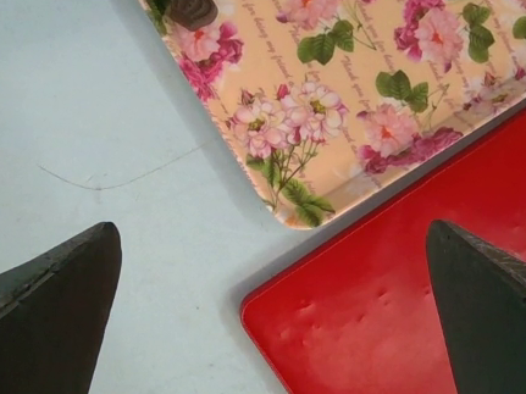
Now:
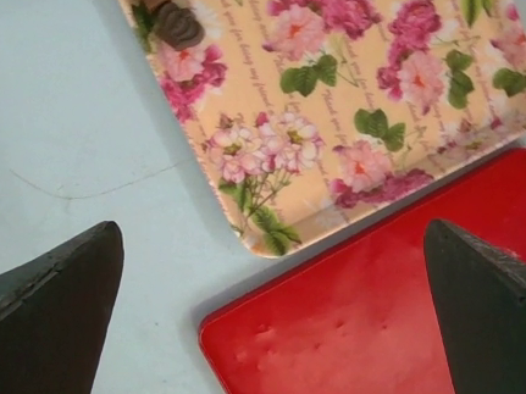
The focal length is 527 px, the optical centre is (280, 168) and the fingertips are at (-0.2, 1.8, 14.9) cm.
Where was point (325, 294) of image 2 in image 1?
[364, 263]
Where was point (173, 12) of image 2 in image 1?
out of view
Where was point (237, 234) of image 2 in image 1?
[269, 209]
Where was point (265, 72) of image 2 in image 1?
[281, 44]
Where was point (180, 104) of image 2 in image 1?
[200, 83]
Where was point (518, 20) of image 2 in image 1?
out of view
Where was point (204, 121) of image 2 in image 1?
[225, 99]
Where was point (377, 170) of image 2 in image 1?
[404, 132]
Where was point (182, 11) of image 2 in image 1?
out of view
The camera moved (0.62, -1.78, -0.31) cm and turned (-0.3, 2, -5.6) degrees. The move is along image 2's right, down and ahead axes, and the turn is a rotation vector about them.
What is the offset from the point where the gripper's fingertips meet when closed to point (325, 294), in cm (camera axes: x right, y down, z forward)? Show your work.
Same point in image 1: (364, 263)
Lens distortion: small
With the camera's turn undone = (364, 263) rotated by (0.3, -2, 5.6) degrees = (336, 267)
Shift in y = 267 - 294 = -27 px
Pixels from centre = 267 - 168 = 99 px
Depth = (focal length * move down - pixels from centre * move ahead) / shift = (527 * (-1.78) - 99 * (-0.31)) / (-27) = (-938.06 - (-30.69)) / (-27) = -907.37 / (-27) = 33.6 cm
Right of the camera = (x - centre x) * depth / focal length = (325 - 280) * 33.6 / 527 = 2.9 cm
Down from the camera = (y - centre y) * depth / focal length = (294 - 168) * 33.6 / 527 = 8.0 cm
Offset = (right, down, depth) - fingertips = (2.9, 8.0, 33.6) - (-0.2, 1.8, 14.9) = (3.1, 6.2, 18.7) cm
Is that point where the fingertips would close? no
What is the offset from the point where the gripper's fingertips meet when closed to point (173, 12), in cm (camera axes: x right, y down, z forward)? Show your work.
Same point in image 1: out of view, so can't triangulate
Estimated depth ≈ 28.3 cm
Right of the camera = (x - centre x) * depth / focal length = (173 - 280) * 28.3 / 527 = -5.7 cm
Down from the camera = (y - centre y) * depth / focal length = (12 - 168) * 28.3 / 527 = -8.4 cm
Offset = (right, down, depth) - fingertips = (-5.7, -8.4, 28.3) - (-0.2, 1.8, 14.9) = (-5.5, -10.2, 13.4) cm
Is that point where the fingertips would close? no
